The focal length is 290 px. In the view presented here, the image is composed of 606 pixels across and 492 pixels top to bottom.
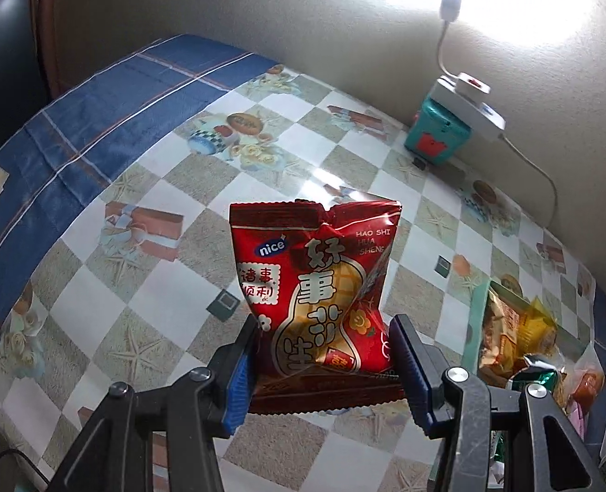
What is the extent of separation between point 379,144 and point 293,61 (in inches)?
9.33

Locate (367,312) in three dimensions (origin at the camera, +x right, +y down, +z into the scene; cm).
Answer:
(2.5, 2.6, 10.8)

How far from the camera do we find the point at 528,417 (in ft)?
0.154

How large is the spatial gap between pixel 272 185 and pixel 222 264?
10.7 centimetres

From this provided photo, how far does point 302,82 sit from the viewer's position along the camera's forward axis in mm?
430

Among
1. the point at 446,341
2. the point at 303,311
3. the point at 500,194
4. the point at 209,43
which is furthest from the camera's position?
the point at 209,43

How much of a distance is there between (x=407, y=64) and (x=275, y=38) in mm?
244

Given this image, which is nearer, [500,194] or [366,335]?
[366,335]

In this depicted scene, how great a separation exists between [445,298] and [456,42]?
369 millimetres

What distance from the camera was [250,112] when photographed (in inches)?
14.31

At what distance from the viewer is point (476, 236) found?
1.151 ft

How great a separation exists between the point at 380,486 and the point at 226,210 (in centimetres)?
30.4

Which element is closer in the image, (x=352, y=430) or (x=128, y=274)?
(x=352, y=430)

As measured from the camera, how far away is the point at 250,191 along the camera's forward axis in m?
0.297

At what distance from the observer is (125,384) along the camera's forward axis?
70 millimetres

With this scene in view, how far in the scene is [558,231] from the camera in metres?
0.407

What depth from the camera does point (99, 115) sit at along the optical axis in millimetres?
306

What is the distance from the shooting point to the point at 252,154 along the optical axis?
0.324m

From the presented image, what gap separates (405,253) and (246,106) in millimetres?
294

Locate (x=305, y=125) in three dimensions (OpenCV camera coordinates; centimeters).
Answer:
(0.2, -16.9, 37.5)

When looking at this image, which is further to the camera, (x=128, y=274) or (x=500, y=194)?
(x=500, y=194)

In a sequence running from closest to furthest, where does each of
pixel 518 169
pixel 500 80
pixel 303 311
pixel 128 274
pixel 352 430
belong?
pixel 303 311 → pixel 352 430 → pixel 128 274 → pixel 500 80 → pixel 518 169

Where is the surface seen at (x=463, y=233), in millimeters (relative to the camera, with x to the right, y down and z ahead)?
(220, -17, 346)
